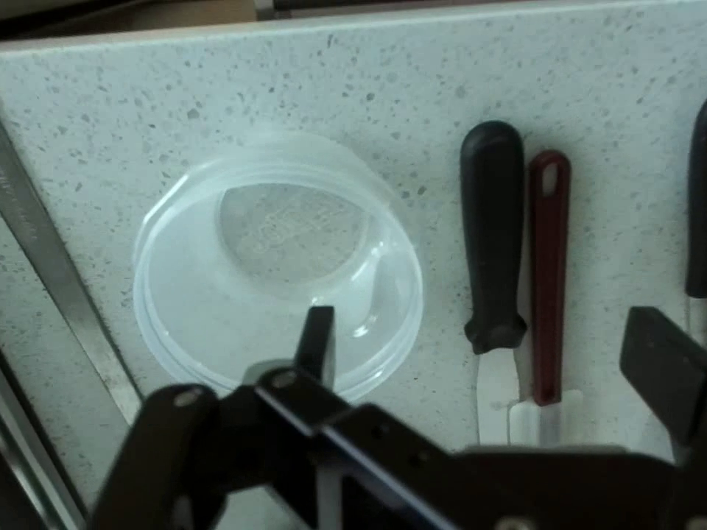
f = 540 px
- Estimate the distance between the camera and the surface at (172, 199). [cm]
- Its depth is about 25.5cm.
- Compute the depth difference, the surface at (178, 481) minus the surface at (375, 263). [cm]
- Looks like -18.9cm.
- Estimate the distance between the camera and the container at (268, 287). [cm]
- About 28.8cm from the camera.
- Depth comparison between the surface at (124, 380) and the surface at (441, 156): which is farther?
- Probably the surface at (124, 380).
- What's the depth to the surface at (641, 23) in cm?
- Its depth is about 22.7cm.
